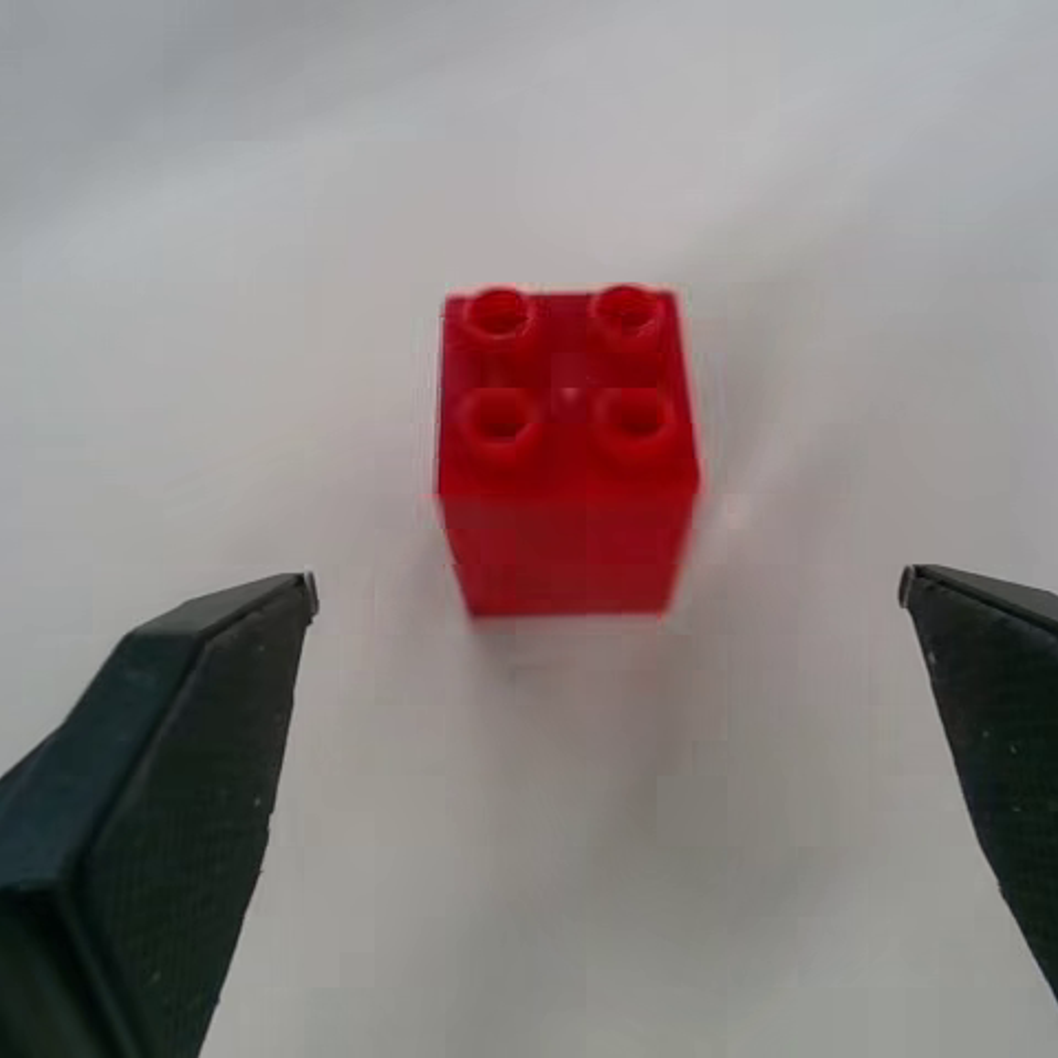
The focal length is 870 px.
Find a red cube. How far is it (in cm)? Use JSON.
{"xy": [567, 452], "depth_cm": 11.2}
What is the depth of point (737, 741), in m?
0.129
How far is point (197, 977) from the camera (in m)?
0.069
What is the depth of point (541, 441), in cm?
11.2
